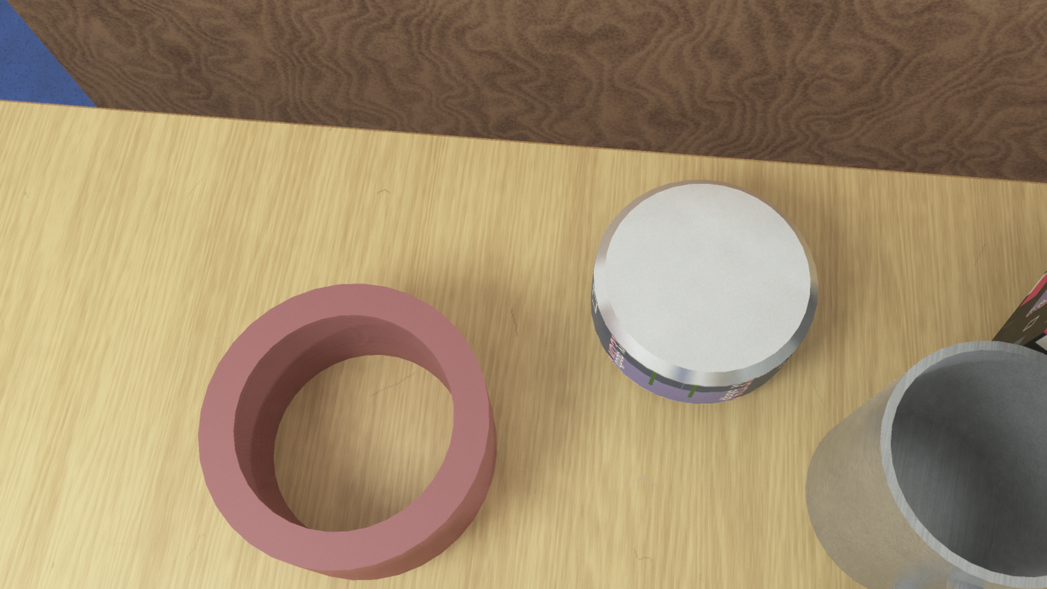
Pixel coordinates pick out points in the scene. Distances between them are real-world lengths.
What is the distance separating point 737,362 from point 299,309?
0.160 meters

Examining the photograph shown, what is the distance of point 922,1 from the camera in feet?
1.901

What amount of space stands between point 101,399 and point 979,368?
32.7 cm

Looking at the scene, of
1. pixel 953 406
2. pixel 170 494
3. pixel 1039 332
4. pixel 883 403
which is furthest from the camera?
pixel 170 494

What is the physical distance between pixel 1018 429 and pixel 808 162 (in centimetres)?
50.0

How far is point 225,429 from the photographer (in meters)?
0.309

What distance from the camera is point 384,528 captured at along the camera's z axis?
29.5 cm

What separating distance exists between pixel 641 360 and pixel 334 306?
11.3 cm

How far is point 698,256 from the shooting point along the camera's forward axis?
0.341m

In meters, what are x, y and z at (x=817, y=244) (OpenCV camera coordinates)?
(0.124, -0.021, 0.380)

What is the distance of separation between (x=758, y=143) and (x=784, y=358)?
1.524 ft

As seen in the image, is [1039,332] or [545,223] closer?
[1039,332]

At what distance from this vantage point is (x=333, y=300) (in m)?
0.325

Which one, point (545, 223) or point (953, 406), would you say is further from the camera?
point (545, 223)

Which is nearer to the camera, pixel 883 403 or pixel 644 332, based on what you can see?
pixel 883 403

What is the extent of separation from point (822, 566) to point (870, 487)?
0.235ft

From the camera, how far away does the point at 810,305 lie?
334 millimetres

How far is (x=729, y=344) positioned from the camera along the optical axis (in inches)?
12.93

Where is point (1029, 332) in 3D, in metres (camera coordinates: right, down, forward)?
(0.174, 0.013, 0.308)

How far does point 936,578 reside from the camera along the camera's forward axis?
27.2 centimetres

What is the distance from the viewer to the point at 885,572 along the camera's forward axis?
0.299 meters

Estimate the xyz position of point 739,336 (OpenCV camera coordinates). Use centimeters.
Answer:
(7.9, 1.5, 32.9)

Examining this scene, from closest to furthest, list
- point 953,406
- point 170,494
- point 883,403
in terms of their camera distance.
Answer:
point 883,403 < point 953,406 < point 170,494
